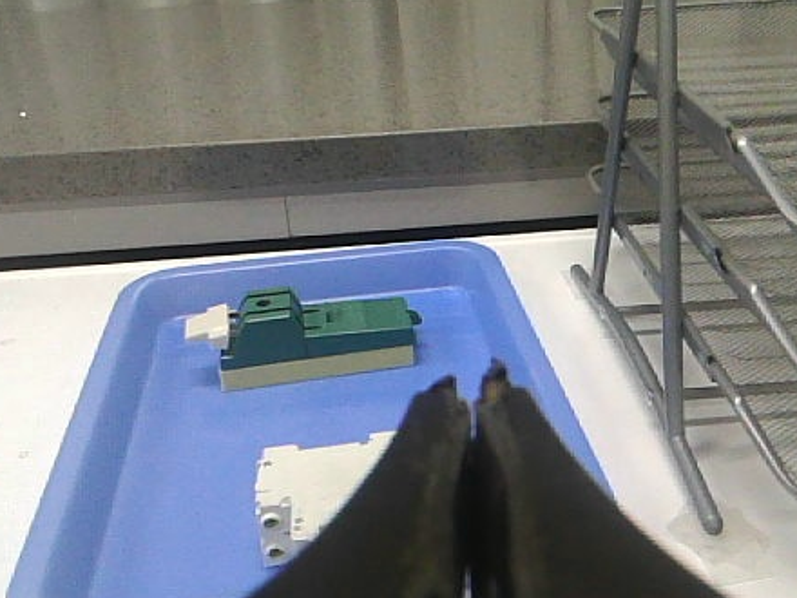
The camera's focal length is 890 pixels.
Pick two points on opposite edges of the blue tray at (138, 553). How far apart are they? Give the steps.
Real span ≈ 27.7 cm
Edges: (41, 497), (531, 329)
Span in pixels = √((531 − 41)² + (497 − 329)²) = 518 px
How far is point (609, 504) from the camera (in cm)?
8.6
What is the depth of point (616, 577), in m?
0.073
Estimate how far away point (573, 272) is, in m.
0.665
